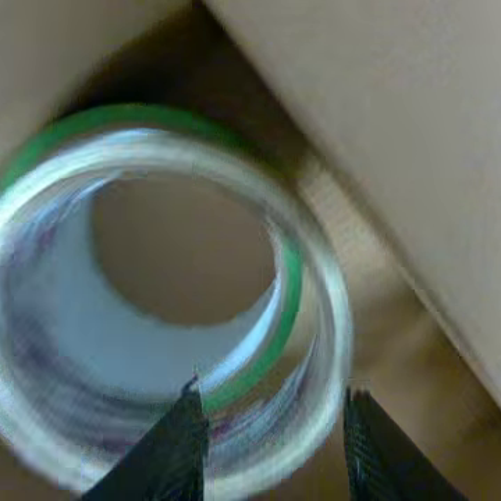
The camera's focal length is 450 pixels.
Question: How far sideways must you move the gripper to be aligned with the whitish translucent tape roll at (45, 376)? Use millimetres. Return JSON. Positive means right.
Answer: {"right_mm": -64}

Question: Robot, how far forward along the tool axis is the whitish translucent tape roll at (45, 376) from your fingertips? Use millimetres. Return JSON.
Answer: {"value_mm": 25}

